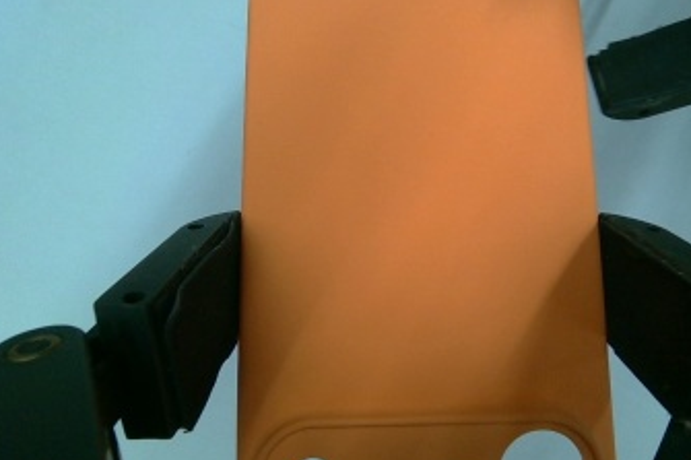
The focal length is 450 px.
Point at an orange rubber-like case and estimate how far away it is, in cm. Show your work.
Pixel: (423, 333)
Edges: (246, 239), (597, 239)
Apparent span = 597 - 246 = 351 px
Actual span ≈ 6.7 cm
Depth = focal length · actual span / apparent span = 450 · 6.7 / 351 = 8.6 cm
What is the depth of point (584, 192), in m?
0.087
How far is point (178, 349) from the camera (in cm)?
6.5
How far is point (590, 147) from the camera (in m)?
0.089
